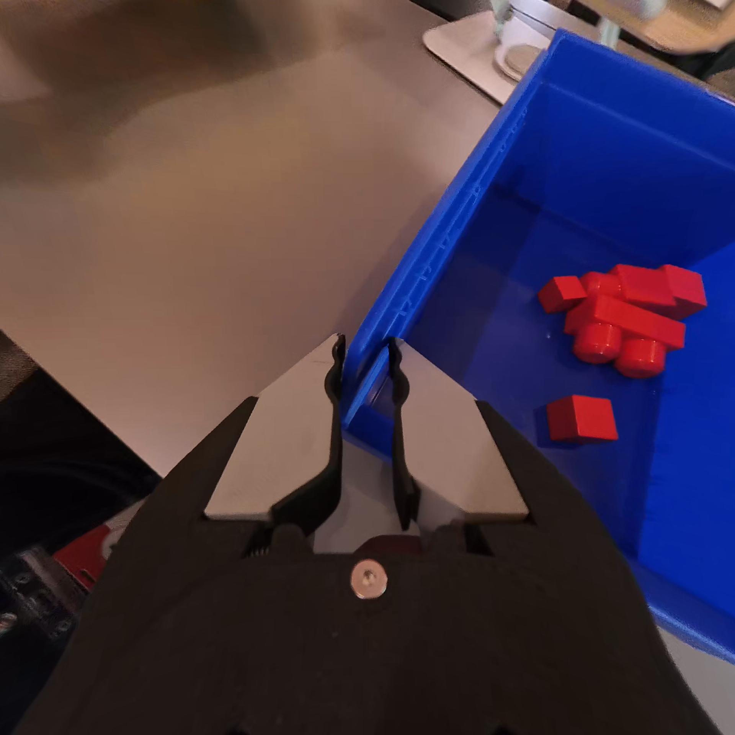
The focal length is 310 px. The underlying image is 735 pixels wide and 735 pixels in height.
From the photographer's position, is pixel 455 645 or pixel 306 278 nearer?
pixel 455 645

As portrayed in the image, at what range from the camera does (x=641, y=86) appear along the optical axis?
207 millimetres

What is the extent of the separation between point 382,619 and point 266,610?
0.017m

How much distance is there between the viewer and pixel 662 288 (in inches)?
8.75

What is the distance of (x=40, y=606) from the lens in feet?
0.619

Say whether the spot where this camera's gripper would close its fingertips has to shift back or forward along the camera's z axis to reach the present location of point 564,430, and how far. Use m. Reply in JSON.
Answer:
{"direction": "forward", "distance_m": 0.041}

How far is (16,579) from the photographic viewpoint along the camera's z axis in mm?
191

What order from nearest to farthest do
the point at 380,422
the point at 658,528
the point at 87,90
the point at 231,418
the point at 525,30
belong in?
1. the point at 231,418
2. the point at 380,422
3. the point at 658,528
4. the point at 87,90
5. the point at 525,30

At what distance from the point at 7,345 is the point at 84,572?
1167 millimetres

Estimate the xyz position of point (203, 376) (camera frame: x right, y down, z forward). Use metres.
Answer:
(-0.105, 0.006, 0.197)

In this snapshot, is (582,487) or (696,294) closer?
(582,487)

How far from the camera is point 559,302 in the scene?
226 mm

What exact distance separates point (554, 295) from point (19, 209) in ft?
1.308

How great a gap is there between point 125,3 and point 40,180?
266 mm

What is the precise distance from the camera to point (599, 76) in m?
0.212

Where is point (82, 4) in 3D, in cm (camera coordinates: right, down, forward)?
(-29.7, -37.9, 32.2)

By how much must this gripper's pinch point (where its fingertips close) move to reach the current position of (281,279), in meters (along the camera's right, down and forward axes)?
(-0.064, -0.052, 0.078)

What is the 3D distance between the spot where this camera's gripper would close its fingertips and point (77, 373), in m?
0.182

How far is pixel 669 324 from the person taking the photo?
0.703 feet

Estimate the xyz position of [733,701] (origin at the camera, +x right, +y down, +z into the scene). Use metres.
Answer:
(0.196, 0.179, 0.165)

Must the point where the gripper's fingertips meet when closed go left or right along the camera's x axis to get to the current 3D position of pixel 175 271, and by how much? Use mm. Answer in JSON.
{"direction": "left", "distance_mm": 138}

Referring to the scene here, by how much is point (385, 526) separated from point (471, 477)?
12.7cm

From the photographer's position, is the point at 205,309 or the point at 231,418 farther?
the point at 205,309

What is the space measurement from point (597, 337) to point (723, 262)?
0.452ft

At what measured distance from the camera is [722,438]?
0.176 m

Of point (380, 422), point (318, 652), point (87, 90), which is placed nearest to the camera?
point (318, 652)

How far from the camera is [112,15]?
322mm
